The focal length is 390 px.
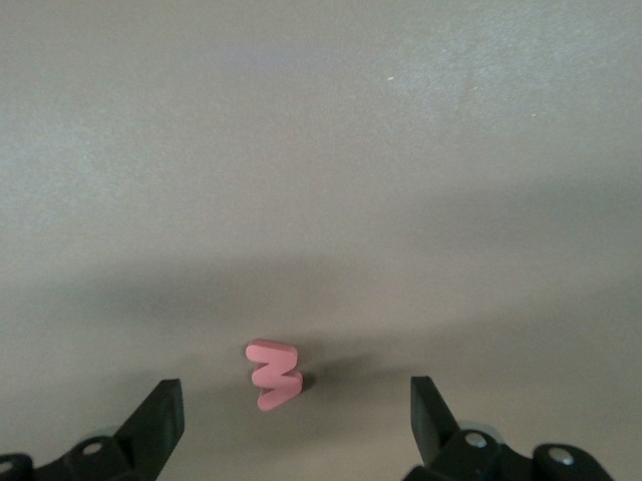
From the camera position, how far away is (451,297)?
193 mm

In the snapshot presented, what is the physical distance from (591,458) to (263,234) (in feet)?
0.482

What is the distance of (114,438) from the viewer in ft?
0.362

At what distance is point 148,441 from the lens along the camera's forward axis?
0.391 ft

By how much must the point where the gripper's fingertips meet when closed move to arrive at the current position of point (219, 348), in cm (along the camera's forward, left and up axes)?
(3.6, 4.3, 0.5)

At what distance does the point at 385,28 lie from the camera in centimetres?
17.5

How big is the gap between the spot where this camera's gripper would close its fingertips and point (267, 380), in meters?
0.036

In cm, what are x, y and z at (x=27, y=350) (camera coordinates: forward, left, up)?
(20.3, 15.6, -5.7)

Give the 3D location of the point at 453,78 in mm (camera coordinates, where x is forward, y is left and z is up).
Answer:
(177, -60, 75)

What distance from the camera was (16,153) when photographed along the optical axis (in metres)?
0.187

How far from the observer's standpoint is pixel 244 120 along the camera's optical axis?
183 millimetres

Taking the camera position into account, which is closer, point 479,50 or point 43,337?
point 479,50

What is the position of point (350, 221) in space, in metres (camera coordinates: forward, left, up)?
(0.189, -0.013, 0.010)

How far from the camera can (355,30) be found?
0.175m

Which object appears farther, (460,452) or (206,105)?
(206,105)

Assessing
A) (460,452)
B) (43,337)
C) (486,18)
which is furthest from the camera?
(43,337)

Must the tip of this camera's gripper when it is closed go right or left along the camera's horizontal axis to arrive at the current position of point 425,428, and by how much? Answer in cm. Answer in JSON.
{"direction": "right", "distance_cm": 4.4}

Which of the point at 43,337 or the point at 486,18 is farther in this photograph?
the point at 43,337

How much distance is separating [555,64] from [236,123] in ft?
0.489

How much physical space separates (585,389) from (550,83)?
0.503ft

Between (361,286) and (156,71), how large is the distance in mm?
141

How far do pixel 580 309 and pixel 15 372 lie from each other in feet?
0.967

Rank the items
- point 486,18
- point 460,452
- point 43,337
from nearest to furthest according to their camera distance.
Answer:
point 460,452
point 486,18
point 43,337

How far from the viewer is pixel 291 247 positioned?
0.628 ft

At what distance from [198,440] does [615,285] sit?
0.229 metres

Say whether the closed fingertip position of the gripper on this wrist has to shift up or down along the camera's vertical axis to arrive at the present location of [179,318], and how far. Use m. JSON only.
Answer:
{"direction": "up", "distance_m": 0.021}

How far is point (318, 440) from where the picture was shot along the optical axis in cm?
20.6
